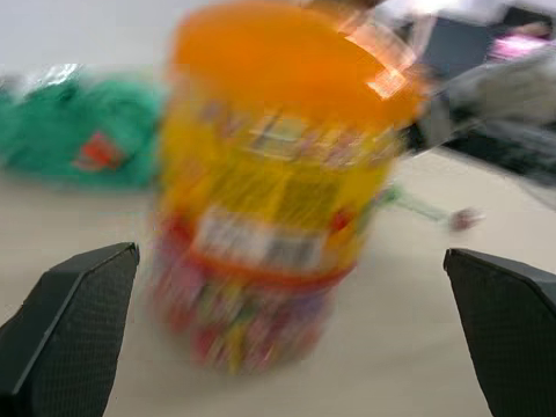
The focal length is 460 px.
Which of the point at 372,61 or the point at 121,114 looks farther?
the point at 121,114

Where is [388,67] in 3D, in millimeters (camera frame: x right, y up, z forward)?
(48, 61, 203)

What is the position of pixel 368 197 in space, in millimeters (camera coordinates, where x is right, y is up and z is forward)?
(45, 5, 230)

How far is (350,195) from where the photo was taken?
0.219 meters

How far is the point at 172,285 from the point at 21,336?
0.676ft

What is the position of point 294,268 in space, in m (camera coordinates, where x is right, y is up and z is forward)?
(0.008, -0.031, 0.233)

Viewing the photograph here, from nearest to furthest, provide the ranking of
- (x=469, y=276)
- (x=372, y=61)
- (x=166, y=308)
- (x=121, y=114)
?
(x=469, y=276)
(x=372, y=61)
(x=166, y=308)
(x=121, y=114)

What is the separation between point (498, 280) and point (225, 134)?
0.151 m

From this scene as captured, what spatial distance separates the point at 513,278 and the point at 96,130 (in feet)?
1.317

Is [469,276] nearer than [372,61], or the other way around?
[469,276]

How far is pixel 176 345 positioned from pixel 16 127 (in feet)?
0.867

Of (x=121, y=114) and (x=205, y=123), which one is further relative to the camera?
(x=121, y=114)

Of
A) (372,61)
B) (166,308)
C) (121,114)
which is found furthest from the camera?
(121,114)

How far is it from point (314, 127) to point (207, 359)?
0.157m

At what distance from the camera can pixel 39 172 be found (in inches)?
16.07

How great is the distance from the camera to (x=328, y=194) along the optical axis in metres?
0.215

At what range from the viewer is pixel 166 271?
26.4cm

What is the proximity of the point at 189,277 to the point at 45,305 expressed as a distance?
18.7cm

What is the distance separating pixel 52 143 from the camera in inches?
15.96

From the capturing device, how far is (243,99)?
0.666 feet

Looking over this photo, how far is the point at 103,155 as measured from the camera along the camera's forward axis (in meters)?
0.421

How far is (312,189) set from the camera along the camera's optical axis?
213mm

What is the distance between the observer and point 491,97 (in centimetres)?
37.8
